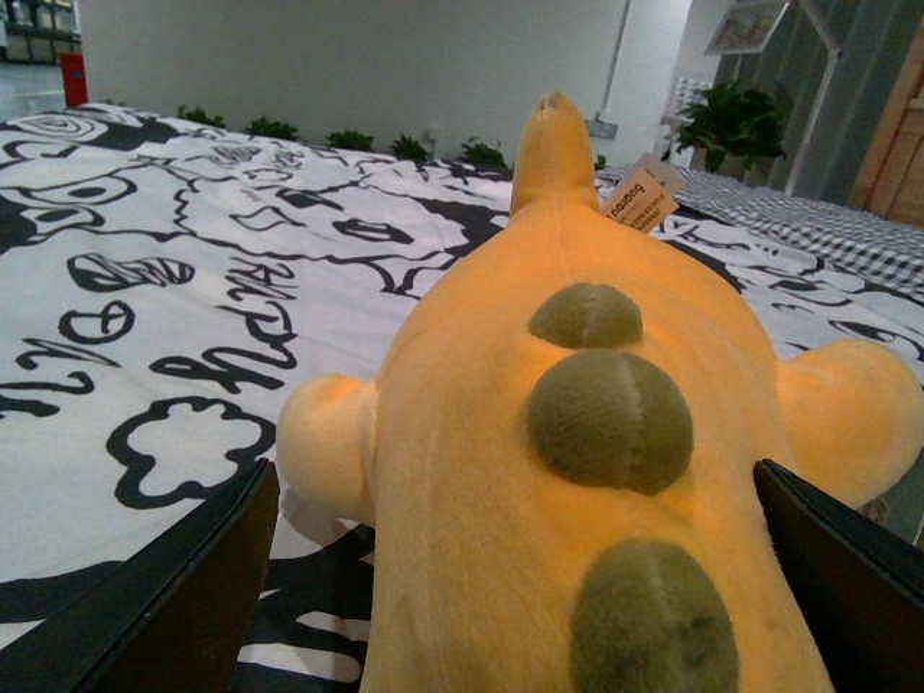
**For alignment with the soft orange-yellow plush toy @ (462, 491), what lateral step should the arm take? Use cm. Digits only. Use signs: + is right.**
-0.8

